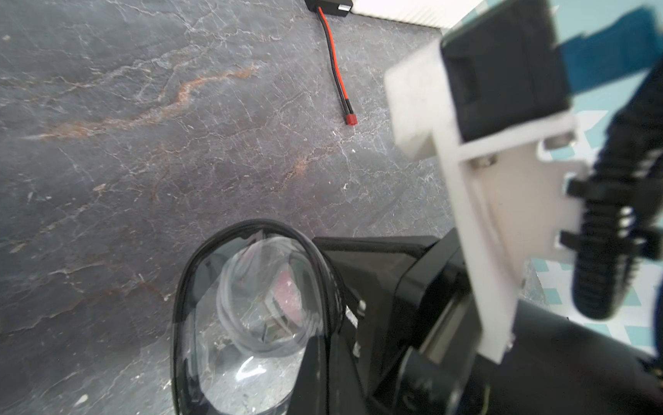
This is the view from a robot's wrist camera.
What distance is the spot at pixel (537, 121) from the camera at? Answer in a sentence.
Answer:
It's 6.7 cm away.
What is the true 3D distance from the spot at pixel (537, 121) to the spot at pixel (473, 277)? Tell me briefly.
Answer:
Just about 4.2 cm.
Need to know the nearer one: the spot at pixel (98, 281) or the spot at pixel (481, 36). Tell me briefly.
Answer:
The spot at pixel (481, 36), it seems.
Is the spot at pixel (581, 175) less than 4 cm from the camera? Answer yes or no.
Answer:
no
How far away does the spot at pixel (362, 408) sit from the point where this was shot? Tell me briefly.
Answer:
Close to 6.4 cm.
